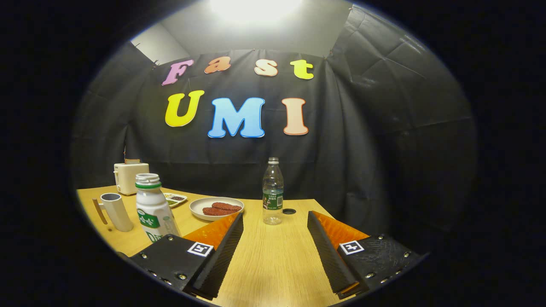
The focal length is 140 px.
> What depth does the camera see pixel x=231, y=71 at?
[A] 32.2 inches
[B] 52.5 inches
[A] 32.2 inches
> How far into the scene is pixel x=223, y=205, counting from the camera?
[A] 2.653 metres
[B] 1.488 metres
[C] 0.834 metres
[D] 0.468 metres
[D] 0.468 metres
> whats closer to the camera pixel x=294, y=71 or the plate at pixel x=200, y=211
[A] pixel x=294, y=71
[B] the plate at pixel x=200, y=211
[B] the plate at pixel x=200, y=211
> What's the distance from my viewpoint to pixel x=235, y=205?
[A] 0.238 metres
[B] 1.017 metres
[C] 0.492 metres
[C] 0.492 metres
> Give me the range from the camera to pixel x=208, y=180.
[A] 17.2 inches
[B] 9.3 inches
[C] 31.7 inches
[C] 31.7 inches
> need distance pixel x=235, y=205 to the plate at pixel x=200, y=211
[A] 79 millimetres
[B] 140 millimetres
[B] 140 millimetres
